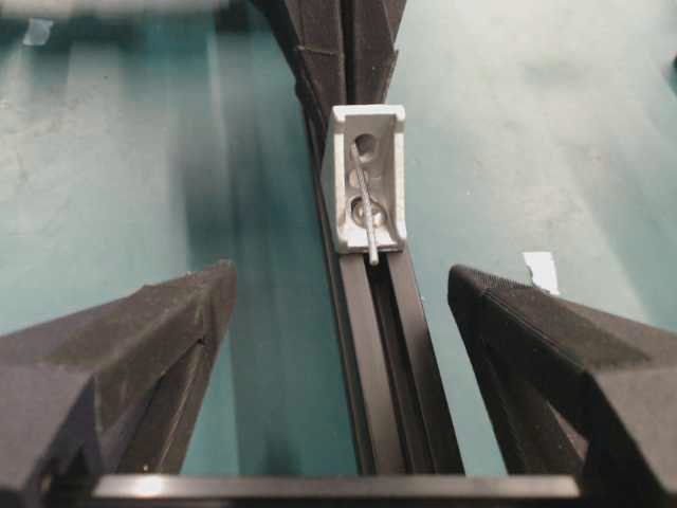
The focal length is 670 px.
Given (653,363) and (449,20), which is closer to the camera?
(653,363)

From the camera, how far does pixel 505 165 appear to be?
0.260m

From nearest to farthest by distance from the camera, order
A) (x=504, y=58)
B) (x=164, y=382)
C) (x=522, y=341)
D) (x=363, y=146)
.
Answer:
(x=522, y=341)
(x=164, y=382)
(x=363, y=146)
(x=504, y=58)

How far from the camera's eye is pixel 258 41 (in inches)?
11.24

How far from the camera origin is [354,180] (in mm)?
186

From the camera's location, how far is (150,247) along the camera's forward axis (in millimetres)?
215

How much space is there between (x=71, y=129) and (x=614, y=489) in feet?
0.707

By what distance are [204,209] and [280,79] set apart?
0.244 ft

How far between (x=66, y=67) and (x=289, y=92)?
0.087 meters

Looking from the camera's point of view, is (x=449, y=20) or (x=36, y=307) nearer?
(x=36, y=307)

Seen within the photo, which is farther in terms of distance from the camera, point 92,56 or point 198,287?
point 92,56

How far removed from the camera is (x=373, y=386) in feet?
0.515

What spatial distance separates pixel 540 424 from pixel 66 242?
0.153 m

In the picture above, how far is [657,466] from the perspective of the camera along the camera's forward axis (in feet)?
0.280

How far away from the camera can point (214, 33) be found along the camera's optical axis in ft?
0.936

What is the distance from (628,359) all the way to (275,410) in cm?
11.4

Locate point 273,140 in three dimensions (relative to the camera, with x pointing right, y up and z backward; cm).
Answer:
(-2.0, 4.1, -25.2)

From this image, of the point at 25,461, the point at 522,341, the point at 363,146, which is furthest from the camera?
the point at 363,146

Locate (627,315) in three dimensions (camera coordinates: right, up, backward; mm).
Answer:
(101, -22, -225)

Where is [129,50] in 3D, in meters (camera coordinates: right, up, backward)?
(-0.080, 0.081, -0.271)

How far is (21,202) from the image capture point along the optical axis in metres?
0.219

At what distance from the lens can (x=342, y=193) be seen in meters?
0.177

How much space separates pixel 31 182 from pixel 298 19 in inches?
4.19
